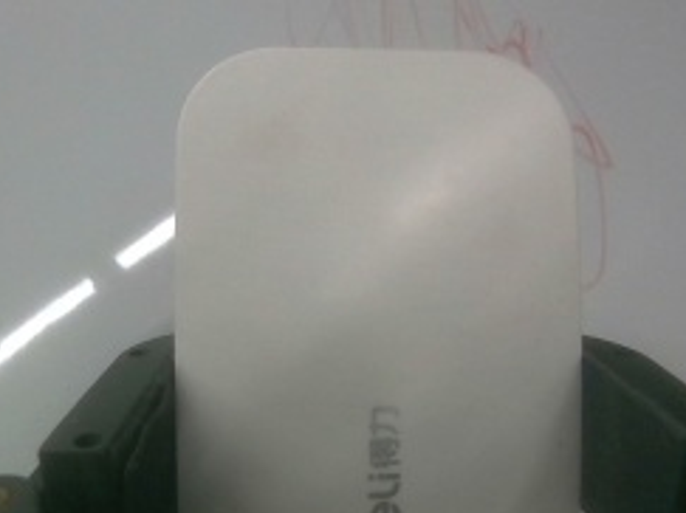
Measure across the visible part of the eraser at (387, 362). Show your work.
Real size ≈ 6.0 cm
Opposite edges: (176, 362), (580, 362)
Size in pixels = 580 − 176 = 404 px
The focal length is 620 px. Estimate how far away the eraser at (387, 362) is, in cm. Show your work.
Distance = focal length × real size ÷ size in pixels = 620 × 6.0 ÷ 404 = 9.2 cm
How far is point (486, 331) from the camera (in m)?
0.090
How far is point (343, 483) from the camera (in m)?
0.088
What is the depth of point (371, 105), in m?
0.093
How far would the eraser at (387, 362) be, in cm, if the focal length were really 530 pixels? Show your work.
Distance = focal length × real size ÷ size in pixels = 530 × 6.0 ÷ 404 = 7.9 cm
